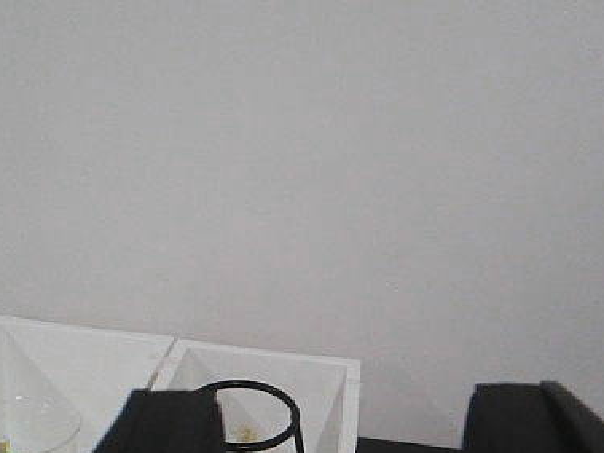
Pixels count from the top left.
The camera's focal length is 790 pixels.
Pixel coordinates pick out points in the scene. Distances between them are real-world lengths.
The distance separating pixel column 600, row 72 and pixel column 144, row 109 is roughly 37.1 centimeters.
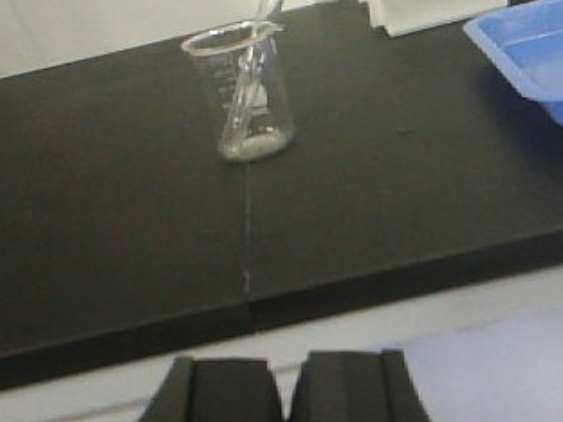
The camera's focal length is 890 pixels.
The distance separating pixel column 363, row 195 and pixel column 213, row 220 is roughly 10.8 centimeters.
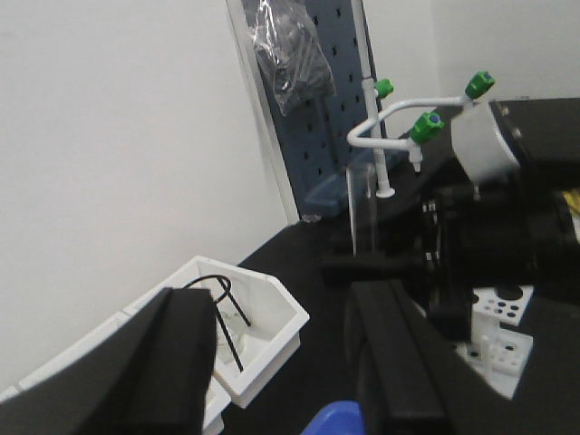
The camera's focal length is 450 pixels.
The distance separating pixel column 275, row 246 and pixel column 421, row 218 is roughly 68.5 centimeters.
